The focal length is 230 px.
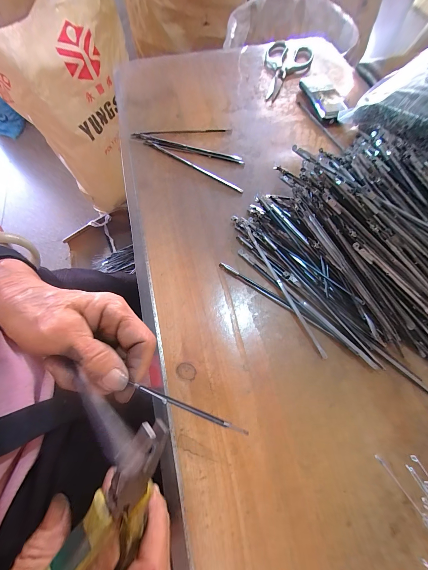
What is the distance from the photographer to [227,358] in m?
0.240

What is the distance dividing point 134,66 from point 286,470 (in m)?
0.736

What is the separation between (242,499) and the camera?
7.55 inches

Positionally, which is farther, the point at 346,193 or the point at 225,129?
the point at 225,129

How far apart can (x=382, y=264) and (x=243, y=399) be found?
20.2 centimetres

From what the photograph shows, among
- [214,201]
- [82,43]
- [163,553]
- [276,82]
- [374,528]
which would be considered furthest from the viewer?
[82,43]

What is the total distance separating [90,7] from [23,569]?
1.026m

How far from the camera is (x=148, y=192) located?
331 millimetres

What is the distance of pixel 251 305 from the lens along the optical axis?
263 mm

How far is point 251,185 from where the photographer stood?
0.340m

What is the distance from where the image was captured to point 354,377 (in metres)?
0.231

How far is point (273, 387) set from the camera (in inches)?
8.92

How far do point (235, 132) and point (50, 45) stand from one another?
58.5 cm

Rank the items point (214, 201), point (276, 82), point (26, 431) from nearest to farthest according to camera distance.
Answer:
point (26, 431)
point (214, 201)
point (276, 82)

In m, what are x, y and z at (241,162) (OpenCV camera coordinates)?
(0.043, -0.194, 0.358)

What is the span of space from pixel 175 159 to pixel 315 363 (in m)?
0.353

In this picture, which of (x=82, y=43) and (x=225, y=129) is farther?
(x=82, y=43)

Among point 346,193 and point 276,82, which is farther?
point 276,82

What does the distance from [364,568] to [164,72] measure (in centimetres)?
77.0

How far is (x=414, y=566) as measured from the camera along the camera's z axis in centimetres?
17.5

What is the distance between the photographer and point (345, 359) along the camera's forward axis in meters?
0.238

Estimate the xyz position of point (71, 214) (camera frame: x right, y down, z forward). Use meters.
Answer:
(-0.732, -0.362, 1.158)

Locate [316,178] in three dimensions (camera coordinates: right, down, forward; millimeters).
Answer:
(116, -120, 255)
